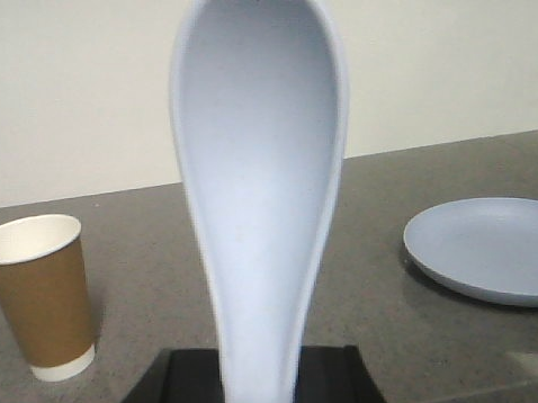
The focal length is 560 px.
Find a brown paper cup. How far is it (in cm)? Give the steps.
Position in the image: (47, 309)
Opposite edges: (16, 220), (90, 363)
Size in the image = sqrt((90 - 16)^2 + (363 - 220)^2) = 161 px
True size ≈ 14.6 cm
Distance from the camera = focal length * true size / size in the image = 560 * 14.6 / 161 = 50.8 cm
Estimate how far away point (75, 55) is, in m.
0.843
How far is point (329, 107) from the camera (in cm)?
11.5
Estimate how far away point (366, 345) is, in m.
0.509
